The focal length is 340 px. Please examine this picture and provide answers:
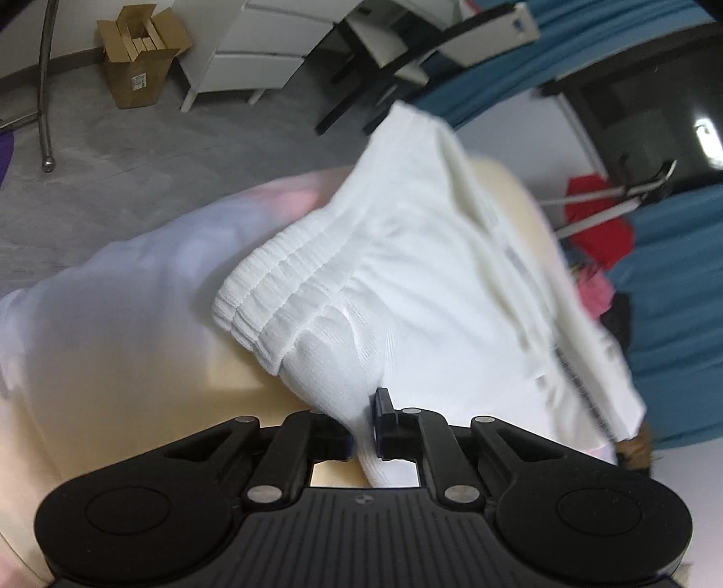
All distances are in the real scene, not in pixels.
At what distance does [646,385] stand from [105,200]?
2596 mm

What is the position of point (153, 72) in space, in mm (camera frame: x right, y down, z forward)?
(-666, -761, 677)

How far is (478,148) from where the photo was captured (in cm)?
169.9

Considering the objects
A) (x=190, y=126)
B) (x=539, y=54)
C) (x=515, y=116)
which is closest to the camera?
(x=190, y=126)

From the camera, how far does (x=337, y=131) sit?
139.4 centimetres

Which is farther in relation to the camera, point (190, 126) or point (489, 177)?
point (190, 126)

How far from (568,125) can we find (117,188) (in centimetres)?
200.8

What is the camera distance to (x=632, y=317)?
142.7cm

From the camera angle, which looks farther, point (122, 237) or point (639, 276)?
point (639, 276)

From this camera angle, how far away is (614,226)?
1.137 metres

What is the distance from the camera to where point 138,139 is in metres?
0.769

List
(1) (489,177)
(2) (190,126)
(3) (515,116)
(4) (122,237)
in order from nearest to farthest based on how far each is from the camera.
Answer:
(1) (489,177)
(4) (122,237)
(2) (190,126)
(3) (515,116)

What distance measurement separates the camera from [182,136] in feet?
2.900

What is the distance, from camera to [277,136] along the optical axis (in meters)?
1.158

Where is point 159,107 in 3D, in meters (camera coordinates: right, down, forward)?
(-0.711, -0.717, 0.825)

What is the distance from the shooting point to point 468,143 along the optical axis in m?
1.721

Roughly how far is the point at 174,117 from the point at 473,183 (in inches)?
42.48

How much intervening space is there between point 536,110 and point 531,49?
36.3cm

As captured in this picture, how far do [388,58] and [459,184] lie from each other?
3.770 ft

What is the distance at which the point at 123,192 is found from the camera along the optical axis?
732 mm

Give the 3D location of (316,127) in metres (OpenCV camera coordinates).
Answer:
(-0.219, -0.827, 1.297)

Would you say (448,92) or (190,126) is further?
(448,92)

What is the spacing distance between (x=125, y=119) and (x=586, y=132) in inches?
82.97
